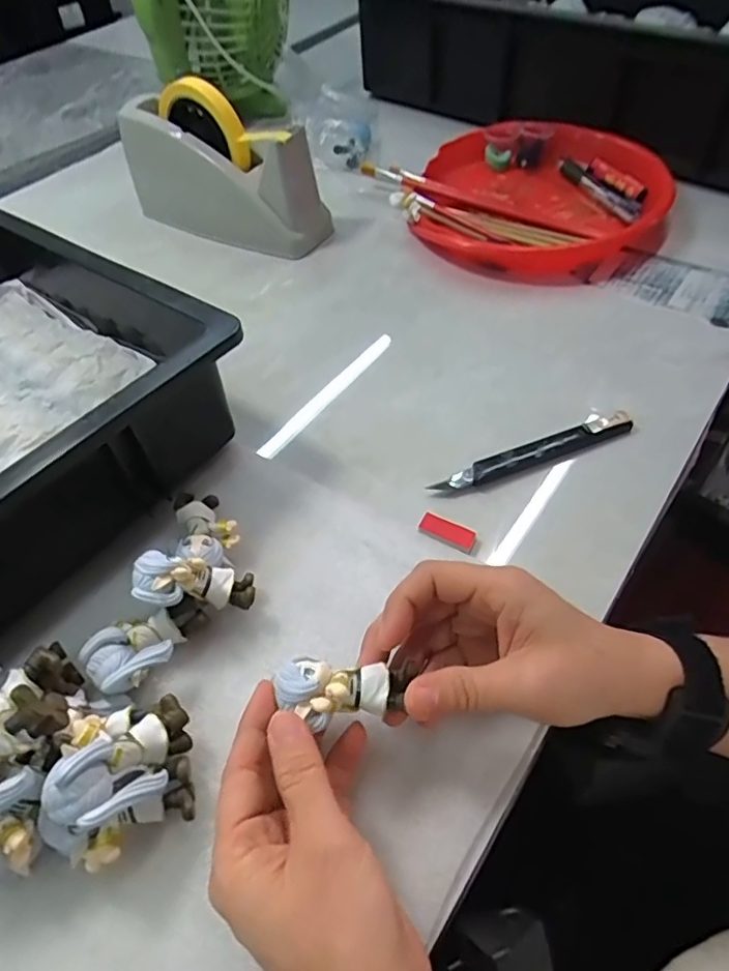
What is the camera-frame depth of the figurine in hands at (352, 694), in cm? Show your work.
Edges: (274, 692), (403, 703)
Physical span parallel to the image plane ≈ 5.7 cm
Apparent span = sqrt((403 - 274)^2 + (703 - 692)^2) = 129 px
Focal length ≈ 580 px
Distance from the camera = focal length * physical span / apparent span = 580 * 5.7 / 129 = 25.6 cm
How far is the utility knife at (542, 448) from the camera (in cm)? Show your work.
Edges: (435, 494), (629, 416)
Physical span parallel to the image plane ≈ 13.9 cm
Apparent span = sqrt((629 - 435)^2 + (494 - 416)^2) = 209 px
Distance from the camera = focal length * physical span / apparent span = 580 * 13.9 / 209 = 38.6 cm
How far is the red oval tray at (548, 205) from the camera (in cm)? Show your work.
Edges: (423, 171), (666, 232)
Physical span parallel to the image plane ≈ 25.2 cm
Apparent span = sqrt((666 - 423)^2 + (232 - 171)^2) = 251 px
Distance from the camera = focal length * physical span / apparent span = 580 * 25.2 / 251 = 58.2 cm
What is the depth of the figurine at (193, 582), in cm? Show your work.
Edges: (131, 574), (255, 592)
Physical span parallel to the image plane ≈ 6.6 cm
Apparent span = sqrt((255 - 131)^2 + (592 - 574)^2) = 125 px
Distance from the camera = focal length * physical span / apparent span = 580 * 6.6 / 125 = 30.6 cm
